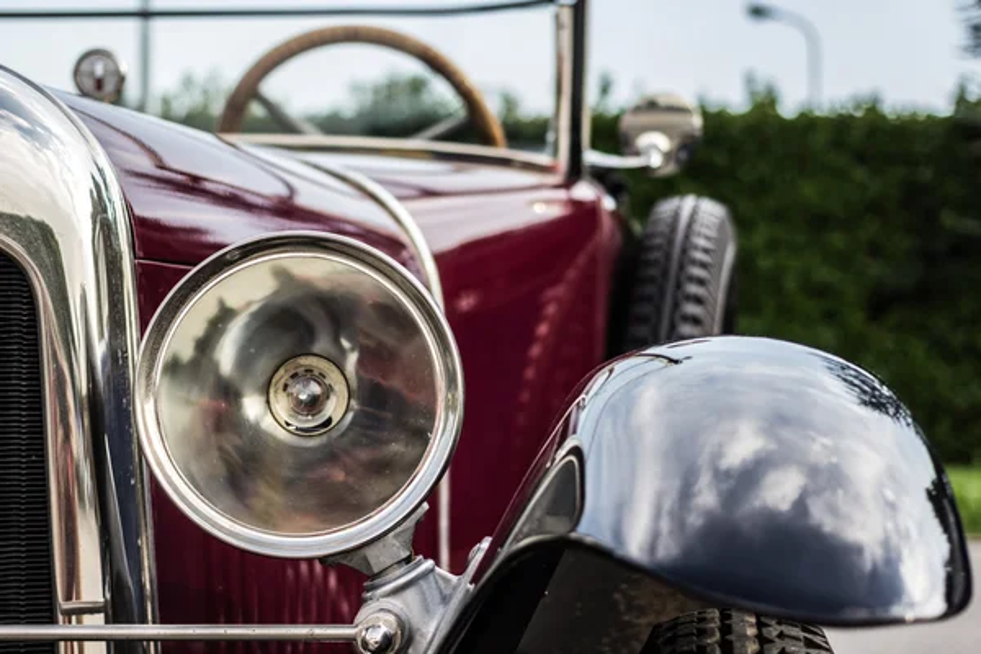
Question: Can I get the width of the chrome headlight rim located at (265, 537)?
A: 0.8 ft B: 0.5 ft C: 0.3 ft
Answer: A: 0.8 ft

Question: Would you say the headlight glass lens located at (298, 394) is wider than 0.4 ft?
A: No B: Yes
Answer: B: Yes

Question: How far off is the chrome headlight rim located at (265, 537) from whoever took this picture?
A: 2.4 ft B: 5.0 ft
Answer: B: 5.0 ft

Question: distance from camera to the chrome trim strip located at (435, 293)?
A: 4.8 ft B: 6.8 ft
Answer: B: 6.8 ft

